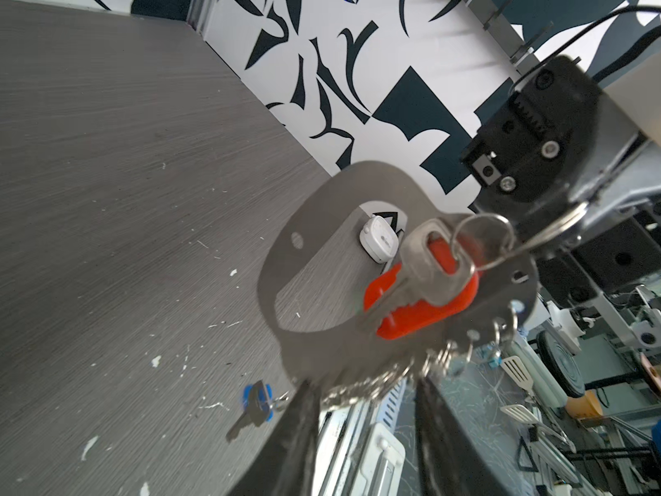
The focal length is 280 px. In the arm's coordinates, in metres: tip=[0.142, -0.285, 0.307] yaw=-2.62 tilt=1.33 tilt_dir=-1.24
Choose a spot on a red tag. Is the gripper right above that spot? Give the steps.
Red tag: at (423, 318)
Spot straight below the gripper: (169, 490)
Gap right in the image ≈ 0.006 m
Gap up in the image ≈ 0.018 m
Image right, in the arm's axes = (cos(yaw), sin(yaw)) = (cos(-2.62), sin(-2.62)) = (-0.867, -0.498)
Image up, in the arm's axes = (-sin(yaw), cos(yaw)) = (0.498, -0.867)
Move = gap right × image right + gap up × image up = 0.006 × (-0.867, -0.498) + 0.018 × (0.498, -0.867) = (0.004, -0.019) m
Target = tip + move = (0.142, -0.285) + (0.004, -0.019) = (0.146, -0.304) m
Length of the move = √(0.004² + (-0.019)²) = 0.019 m
Lined up (within 0.02 m)? 0.019 < 0.02, so yes
